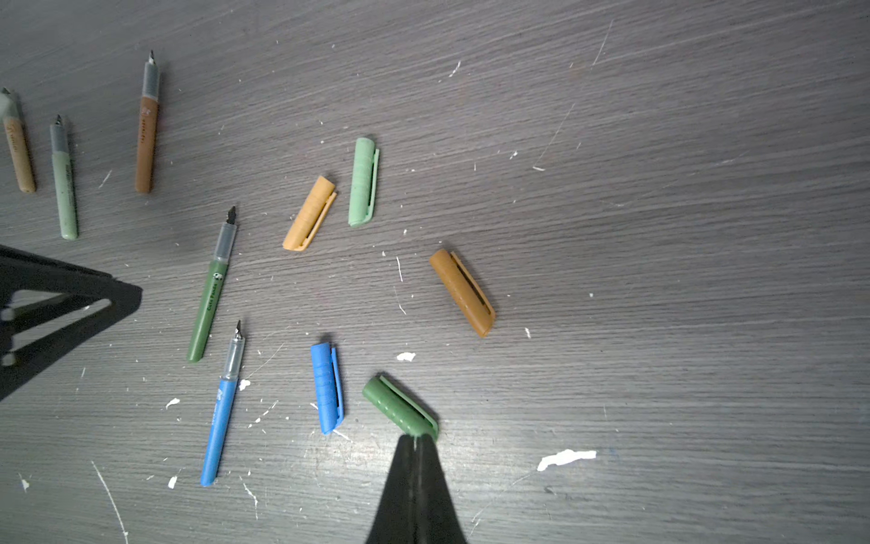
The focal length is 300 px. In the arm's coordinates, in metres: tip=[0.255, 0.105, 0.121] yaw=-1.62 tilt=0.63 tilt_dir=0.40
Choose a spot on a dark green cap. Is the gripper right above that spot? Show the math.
Dark green cap: at (400, 407)
Where the gripper would land: (463, 372)
Offset right in the image: about -0.040 m
Offset up in the image: about -0.021 m
Image right, in the arm's axes = (cos(yaw), sin(yaw)) = (cos(-1.62), sin(-1.62)) = (-0.049, -0.999)
Image up, in the arm's axes = (-sin(yaw), cos(yaw)) = (0.999, -0.049)
Move = offset right * image right + offset up * image up = -0.040 * (-0.049, -0.999) + (-0.021) * (0.999, -0.049) = (-0.019, 0.041) m
Goal = tip + move = (0.255, 0.105) + (-0.019, 0.041) = (0.236, 0.146) m
Distance to move = sqrt((-0.019)^2 + 0.041^2) = 0.045 m
Lined up (within 0.02 m)? 0.045 >= 0.02, so no
